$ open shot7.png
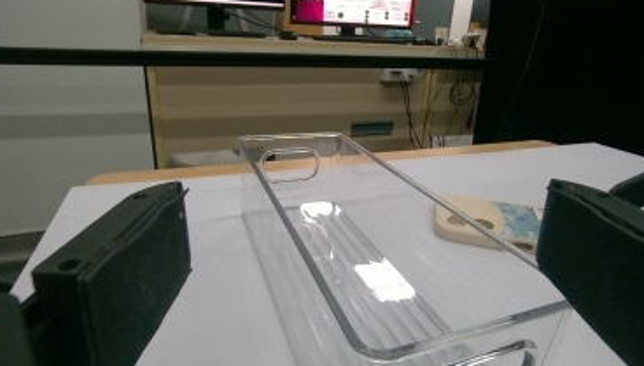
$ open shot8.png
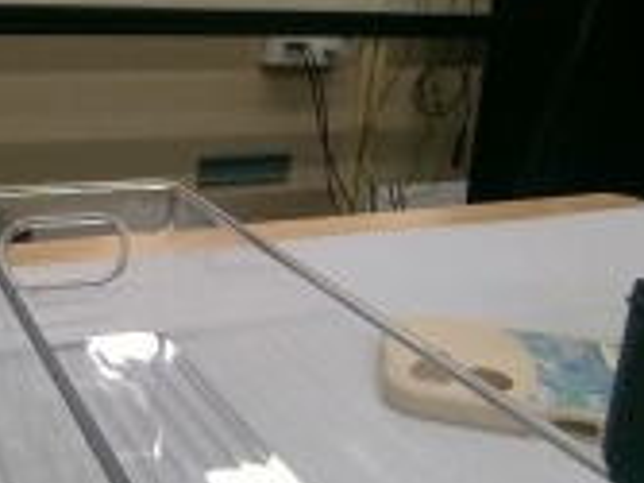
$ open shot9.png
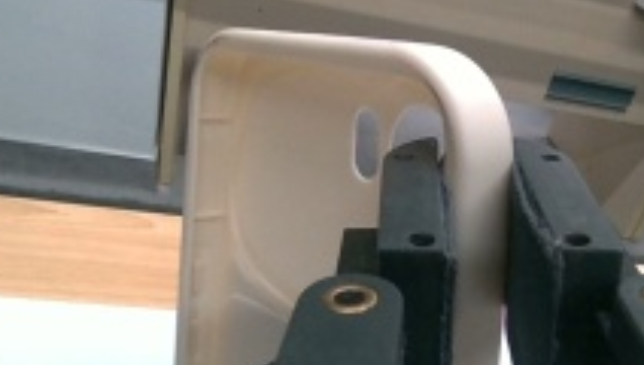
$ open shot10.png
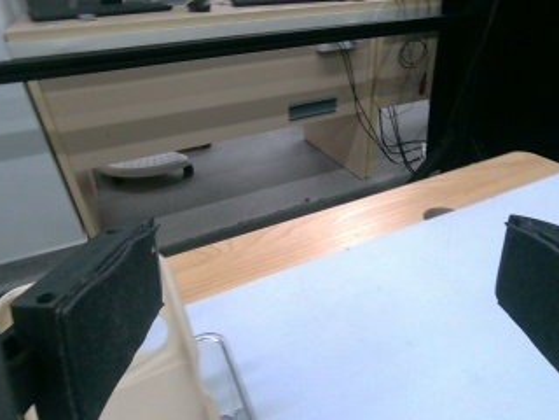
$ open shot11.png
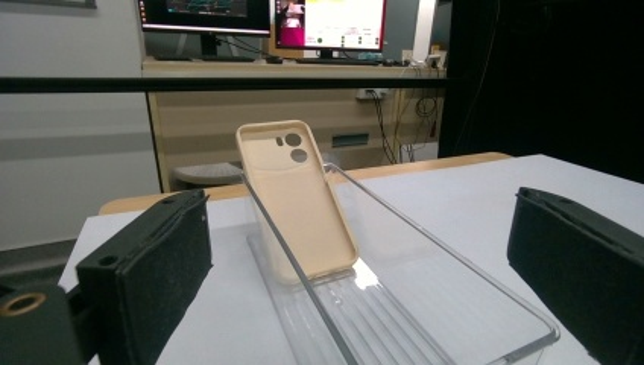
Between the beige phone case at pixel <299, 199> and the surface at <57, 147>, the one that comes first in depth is the beige phone case at pixel <299, 199>.
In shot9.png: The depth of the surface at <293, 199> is 14.8 centimeters.
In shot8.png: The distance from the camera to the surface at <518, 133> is 168.4 centimeters.
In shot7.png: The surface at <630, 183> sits 30.2 centimeters from the camera.
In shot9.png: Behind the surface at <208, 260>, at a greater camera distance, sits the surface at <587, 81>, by 125.4 centimeters.
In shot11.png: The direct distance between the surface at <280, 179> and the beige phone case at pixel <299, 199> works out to 3.0 centimeters.
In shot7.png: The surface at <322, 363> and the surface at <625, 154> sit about 67.5 centimeters from each other.
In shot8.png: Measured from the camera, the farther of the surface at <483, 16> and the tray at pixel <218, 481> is the surface at <483, 16>.
